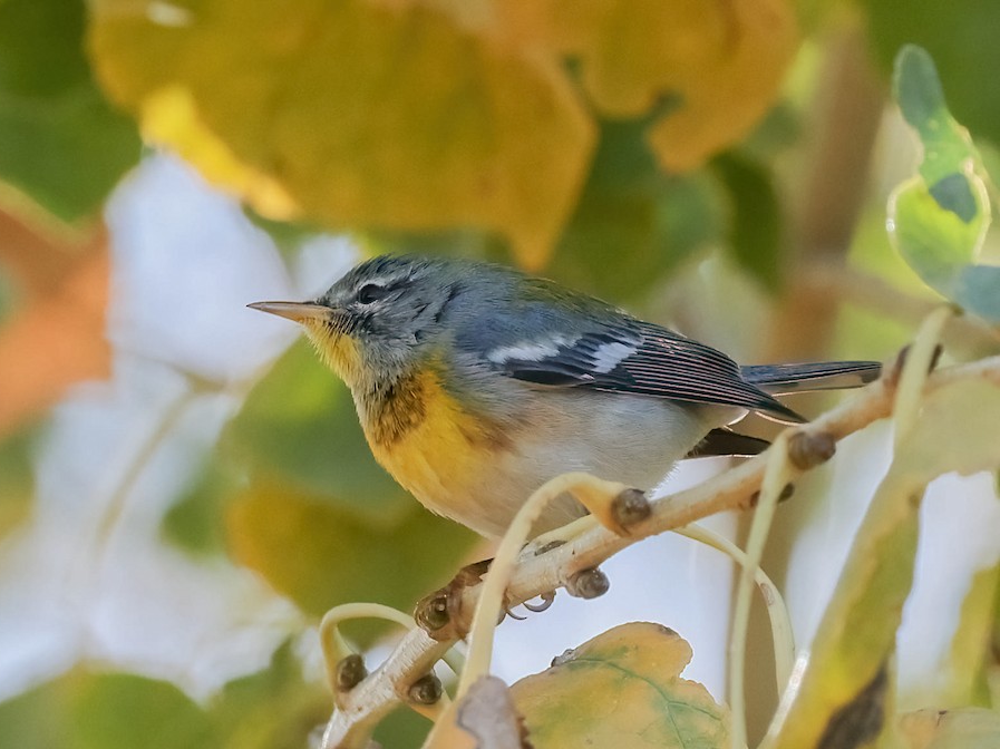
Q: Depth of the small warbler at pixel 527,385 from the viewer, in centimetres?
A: roughly 36.2 cm
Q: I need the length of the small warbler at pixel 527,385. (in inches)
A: roughly 4.1 in
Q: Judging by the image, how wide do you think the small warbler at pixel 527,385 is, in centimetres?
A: roughly 4.3 cm
